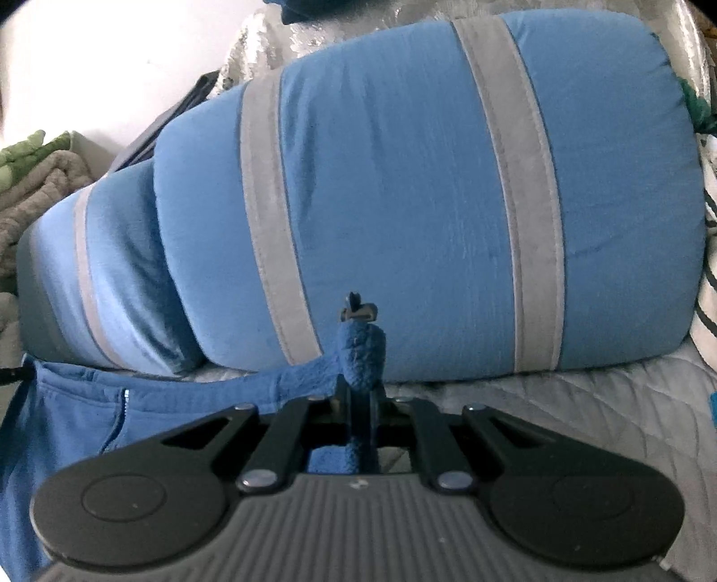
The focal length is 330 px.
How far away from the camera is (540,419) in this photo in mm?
228

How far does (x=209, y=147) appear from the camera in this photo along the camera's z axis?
0.287m

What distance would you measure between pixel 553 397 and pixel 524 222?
0.484ft

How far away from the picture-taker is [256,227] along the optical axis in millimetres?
288

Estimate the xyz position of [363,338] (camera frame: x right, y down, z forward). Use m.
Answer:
(0.002, 0.012, 0.118)

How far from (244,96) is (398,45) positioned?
6.17 inches

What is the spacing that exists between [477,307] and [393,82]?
190 mm

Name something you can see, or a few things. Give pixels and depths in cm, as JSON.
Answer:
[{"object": "white quilted bed", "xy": [583, 403], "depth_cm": 22.6}]

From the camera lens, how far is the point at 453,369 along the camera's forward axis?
0.284m

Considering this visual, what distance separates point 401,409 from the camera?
0.299 feet

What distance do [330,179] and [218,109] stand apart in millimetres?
164

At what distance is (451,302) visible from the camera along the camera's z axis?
0.840ft

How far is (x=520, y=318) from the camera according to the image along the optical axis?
0.797 ft

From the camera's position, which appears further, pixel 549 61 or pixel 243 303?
pixel 243 303

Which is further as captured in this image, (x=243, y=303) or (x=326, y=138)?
(x=243, y=303)

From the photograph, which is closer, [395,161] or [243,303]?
[395,161]

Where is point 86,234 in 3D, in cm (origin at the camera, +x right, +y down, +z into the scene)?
(-41.6, -10.7, 37.8)

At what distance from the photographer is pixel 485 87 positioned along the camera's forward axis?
0.637 ft
